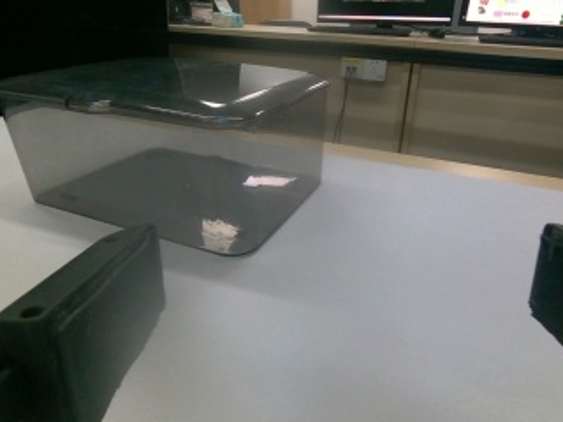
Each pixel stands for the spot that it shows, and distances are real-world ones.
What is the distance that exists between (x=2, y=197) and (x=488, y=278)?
41.1 centimetres

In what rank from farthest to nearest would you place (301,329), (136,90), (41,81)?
(41,81) → (136,90) → (301,329)

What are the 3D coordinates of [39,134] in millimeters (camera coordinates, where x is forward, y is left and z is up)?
(307, 184, 59)

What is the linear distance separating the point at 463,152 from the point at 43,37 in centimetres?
156.8

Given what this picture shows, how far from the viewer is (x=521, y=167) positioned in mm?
1378

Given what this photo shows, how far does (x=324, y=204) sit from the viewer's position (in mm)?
346

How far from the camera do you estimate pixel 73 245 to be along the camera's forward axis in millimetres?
292

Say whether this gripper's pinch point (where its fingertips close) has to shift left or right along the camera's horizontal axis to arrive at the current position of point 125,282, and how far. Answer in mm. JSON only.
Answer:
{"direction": "left", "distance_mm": 48}

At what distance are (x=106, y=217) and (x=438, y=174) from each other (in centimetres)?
32.5

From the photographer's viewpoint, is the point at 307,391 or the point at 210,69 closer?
the point at 307,391

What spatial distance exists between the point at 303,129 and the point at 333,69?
1261mm

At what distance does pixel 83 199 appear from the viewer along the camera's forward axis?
318 millimetres

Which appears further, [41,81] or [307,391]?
[41,81]

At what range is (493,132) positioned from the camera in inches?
53.71

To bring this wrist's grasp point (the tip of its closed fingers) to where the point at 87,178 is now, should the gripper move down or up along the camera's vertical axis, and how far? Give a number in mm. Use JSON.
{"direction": "up", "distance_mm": 31}

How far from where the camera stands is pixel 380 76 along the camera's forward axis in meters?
1.405

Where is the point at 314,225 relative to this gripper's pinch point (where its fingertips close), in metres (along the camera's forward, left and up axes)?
(0.201, -0.009, -0.006)

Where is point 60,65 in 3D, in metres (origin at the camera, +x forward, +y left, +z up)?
(1.442, 0.794, 0.525)

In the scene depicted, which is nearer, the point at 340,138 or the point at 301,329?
the point at 301,329

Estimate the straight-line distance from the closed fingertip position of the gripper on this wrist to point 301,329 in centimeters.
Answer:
11.9

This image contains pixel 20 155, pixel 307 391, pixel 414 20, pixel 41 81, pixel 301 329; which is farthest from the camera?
pixel 414 20

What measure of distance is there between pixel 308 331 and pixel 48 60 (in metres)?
1.564

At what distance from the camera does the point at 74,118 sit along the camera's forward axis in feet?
0.918

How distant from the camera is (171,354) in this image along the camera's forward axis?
0.202 metres

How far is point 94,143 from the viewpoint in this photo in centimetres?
28.2

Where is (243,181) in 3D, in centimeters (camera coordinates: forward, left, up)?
(25.0, 2.4, 1.9)

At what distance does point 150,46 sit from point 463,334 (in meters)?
1.436
